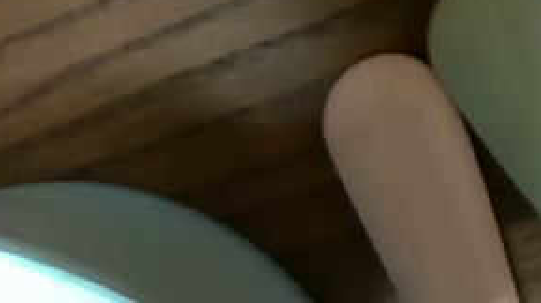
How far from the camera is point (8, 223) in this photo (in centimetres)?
10.2

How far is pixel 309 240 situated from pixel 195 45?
4.0 cm

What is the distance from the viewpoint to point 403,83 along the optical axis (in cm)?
9.9

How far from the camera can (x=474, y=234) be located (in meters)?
0.105

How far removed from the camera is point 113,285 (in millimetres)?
91

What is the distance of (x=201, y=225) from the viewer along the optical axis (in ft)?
0.368

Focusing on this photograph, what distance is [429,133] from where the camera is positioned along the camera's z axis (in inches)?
4.00

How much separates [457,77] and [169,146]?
0.052m

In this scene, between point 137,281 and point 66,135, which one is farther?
point 66,135

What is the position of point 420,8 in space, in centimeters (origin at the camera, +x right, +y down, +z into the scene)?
(2.4, -2.3, 9.7)

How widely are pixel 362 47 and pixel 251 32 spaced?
19 mm

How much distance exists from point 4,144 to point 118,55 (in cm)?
2.9

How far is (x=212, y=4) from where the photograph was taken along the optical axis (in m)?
0.103

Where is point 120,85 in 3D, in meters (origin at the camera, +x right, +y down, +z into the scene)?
(-0.026, -0.012, 0.110)

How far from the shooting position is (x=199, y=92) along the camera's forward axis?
0.354ft

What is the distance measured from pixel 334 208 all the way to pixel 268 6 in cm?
3.7

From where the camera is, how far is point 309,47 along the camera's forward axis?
102 mm

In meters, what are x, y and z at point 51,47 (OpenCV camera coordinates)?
(-0.038, -0.018, 0.110)

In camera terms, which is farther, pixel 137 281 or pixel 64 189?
pixel 64 189

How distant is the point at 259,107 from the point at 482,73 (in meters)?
0.038
